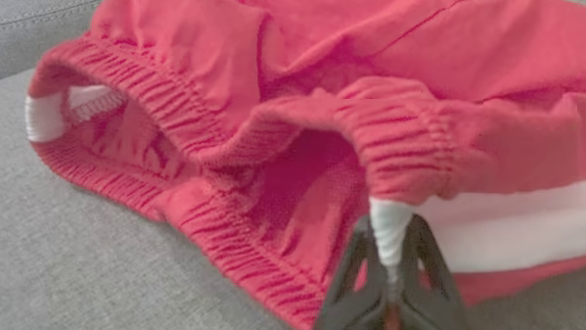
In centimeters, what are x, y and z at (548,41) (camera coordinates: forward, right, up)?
(19.9, 11.3, 5.6)

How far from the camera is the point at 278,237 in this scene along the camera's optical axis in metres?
0.154

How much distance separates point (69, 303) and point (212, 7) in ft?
0.356

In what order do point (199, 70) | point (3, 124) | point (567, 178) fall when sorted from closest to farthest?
point (567, 178), point (199, 70), point (3, 124)

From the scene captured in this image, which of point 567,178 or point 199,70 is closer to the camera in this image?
point 567,178

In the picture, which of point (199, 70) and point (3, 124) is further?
point (3, 124)

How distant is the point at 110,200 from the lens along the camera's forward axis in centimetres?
19.8

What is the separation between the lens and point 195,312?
0.501ft

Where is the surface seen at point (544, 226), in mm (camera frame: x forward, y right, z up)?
(138, 79, -19)

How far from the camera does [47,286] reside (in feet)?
0.555

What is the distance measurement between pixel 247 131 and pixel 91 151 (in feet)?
0.322

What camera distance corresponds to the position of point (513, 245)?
0.436 ft

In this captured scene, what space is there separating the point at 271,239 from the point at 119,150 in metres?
0.085

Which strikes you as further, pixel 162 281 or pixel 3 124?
pixel 3 124

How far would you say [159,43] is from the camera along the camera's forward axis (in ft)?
0.591

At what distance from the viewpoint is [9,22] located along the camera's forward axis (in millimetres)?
489

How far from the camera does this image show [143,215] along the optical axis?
188 millimetres

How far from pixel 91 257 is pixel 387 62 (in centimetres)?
12.9

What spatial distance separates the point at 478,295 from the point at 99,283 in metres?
0.121

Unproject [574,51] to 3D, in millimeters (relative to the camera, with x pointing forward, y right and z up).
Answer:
(195, 124, 51)

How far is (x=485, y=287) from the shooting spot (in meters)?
0.130

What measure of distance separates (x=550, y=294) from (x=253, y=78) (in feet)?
0.408

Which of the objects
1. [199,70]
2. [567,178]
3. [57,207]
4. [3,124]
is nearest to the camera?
[567,178]
